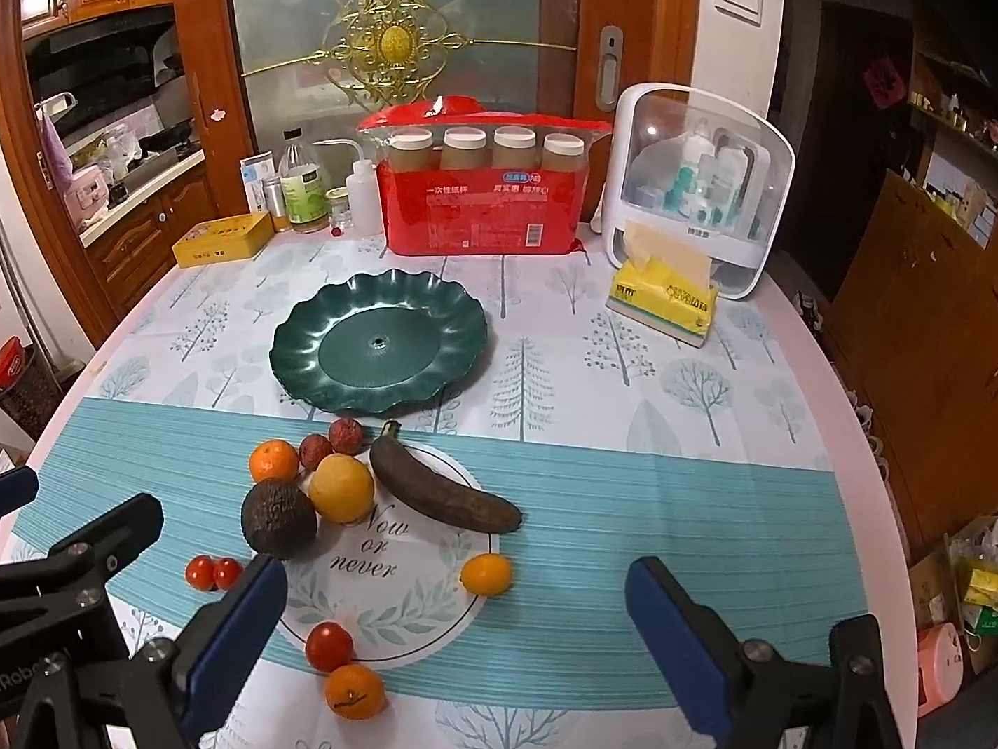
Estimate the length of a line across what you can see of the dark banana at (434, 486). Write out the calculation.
Real size ≈ 12.9 cm
Edge pixels: (373, 443), (499, 532)
Apparent size = √((499 − 373)² + (532 − 443)²) = 154 px
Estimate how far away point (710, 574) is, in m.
0.301
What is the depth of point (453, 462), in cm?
37.8
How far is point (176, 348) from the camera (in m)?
0.497
